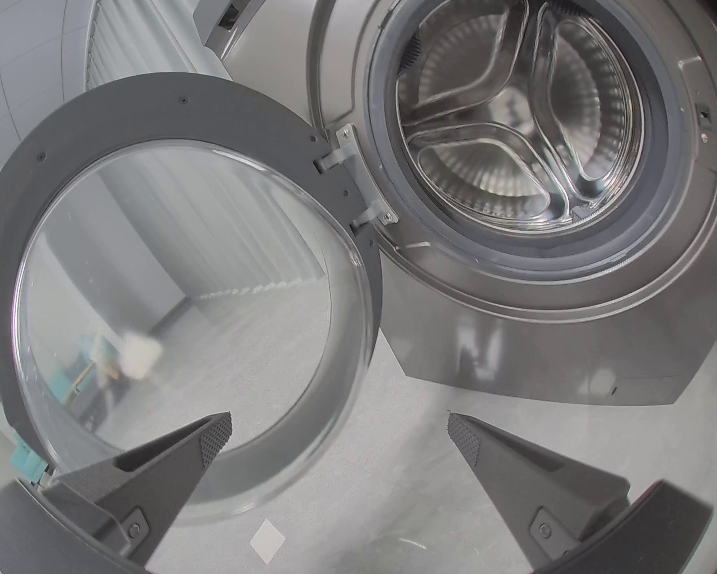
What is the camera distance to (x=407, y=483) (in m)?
0.358

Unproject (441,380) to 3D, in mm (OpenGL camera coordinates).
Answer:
(185, -203, -481)

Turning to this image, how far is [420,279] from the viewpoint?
1.090 feet

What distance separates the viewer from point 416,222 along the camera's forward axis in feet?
0.935

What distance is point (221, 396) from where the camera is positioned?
32.97 inches

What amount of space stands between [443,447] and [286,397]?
0.508 metres

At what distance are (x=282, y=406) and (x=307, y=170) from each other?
701mm

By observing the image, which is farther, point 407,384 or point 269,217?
point 269,217

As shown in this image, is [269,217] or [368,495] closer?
[368,495]

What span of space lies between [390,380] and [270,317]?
0.878m

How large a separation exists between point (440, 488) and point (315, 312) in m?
0.844

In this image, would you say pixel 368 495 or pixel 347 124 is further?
pixel 368 495

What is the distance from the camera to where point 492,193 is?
44.4cm

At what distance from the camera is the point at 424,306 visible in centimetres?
36.2

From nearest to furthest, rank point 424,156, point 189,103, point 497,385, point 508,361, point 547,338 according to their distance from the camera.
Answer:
1. point 189,103
2. point 547,338
3. point 508,361
4. point 497,385
5. point 424,156

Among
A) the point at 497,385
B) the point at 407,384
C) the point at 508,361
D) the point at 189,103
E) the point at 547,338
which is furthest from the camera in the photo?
the point at 407,384

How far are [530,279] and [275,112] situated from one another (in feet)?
1.083

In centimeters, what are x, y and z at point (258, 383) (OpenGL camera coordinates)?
(-38.6, -37.6, -81.6)

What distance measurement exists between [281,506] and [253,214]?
1269mm

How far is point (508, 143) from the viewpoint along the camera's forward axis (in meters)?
0.375

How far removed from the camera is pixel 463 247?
274 millimetres

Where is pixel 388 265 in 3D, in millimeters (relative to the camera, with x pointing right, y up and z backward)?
(44, 31, -344)

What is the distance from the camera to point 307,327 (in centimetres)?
98.9
